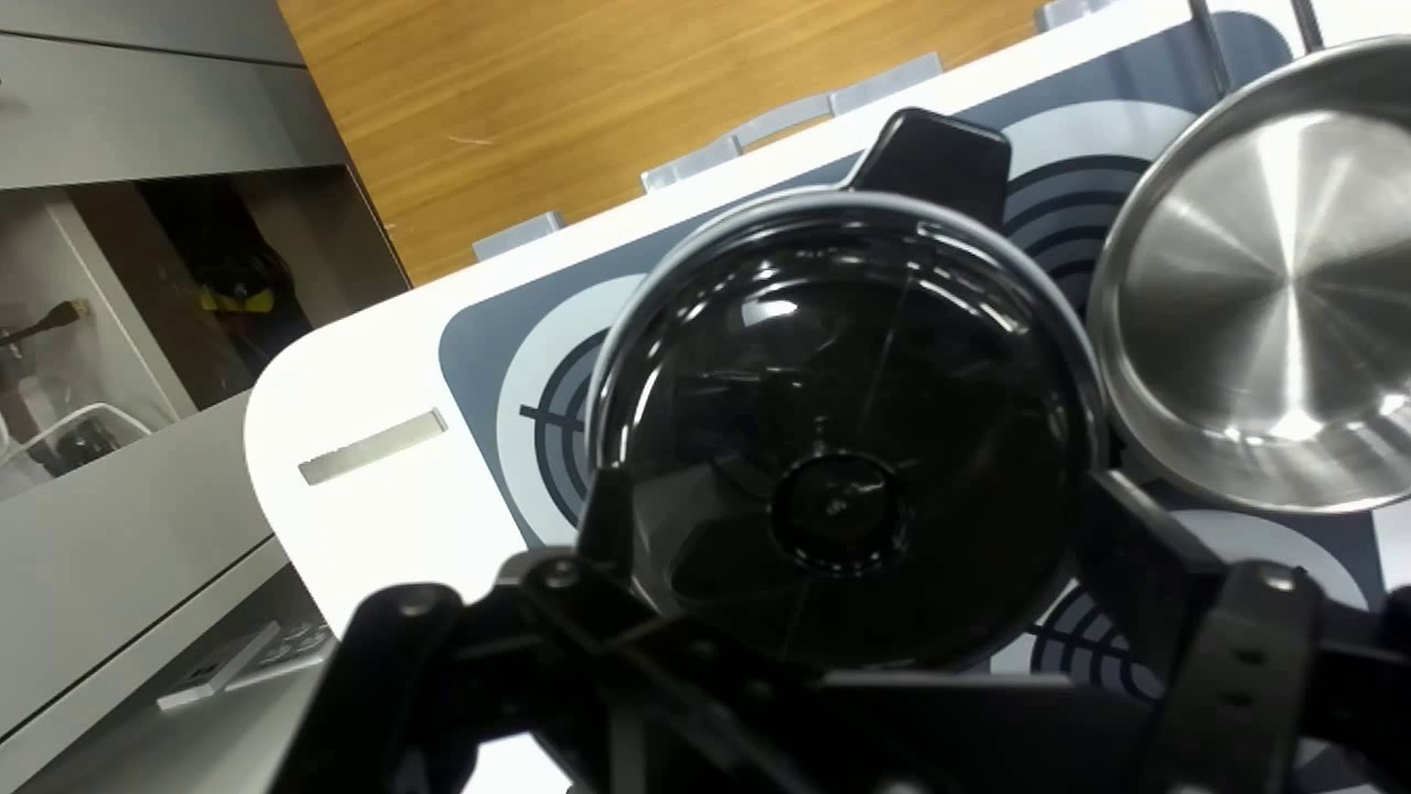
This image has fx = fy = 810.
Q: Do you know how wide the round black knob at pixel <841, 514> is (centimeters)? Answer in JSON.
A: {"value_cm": 2.6}
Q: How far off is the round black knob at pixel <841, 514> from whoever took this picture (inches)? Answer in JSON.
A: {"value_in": 6.5}
